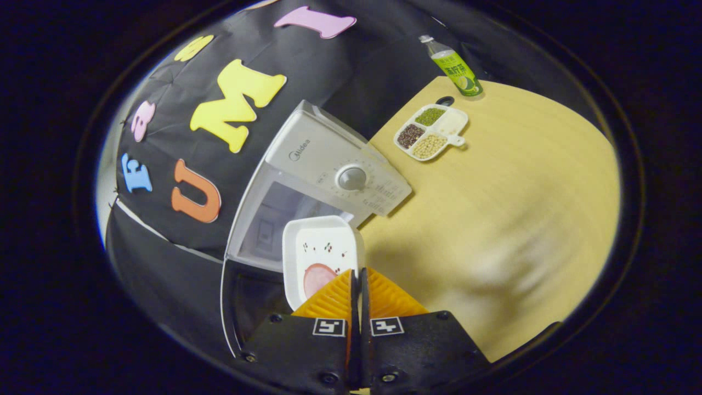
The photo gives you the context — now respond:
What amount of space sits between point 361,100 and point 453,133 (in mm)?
407

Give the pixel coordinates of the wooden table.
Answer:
(510, 208)

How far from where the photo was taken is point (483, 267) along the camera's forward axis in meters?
0.172

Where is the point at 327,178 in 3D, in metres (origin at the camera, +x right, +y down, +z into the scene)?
(-0.037, -0.038, 0.238)

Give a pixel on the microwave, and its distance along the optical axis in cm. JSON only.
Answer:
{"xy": [334, 159], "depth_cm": 22.2}

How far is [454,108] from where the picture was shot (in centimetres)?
30.6

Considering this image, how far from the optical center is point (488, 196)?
206 millimetres

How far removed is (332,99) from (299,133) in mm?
461

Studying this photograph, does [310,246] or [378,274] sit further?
[310,246]

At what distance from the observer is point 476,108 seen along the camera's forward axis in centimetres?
25.6

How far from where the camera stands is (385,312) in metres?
0.078

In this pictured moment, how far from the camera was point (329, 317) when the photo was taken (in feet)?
0.243

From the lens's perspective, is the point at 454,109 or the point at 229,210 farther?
the point at 229,210

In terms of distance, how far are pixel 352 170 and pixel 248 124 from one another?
54.9 centimetres

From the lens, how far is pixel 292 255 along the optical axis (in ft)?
0.753

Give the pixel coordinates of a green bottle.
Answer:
(455,66)

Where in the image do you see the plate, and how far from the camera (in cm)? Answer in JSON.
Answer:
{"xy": [323, 247], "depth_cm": 20.0}

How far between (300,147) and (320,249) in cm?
14.3

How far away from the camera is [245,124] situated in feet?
1.640

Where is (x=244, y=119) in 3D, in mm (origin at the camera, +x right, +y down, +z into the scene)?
(-408, -347, 487)

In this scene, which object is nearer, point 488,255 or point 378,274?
point 378,274
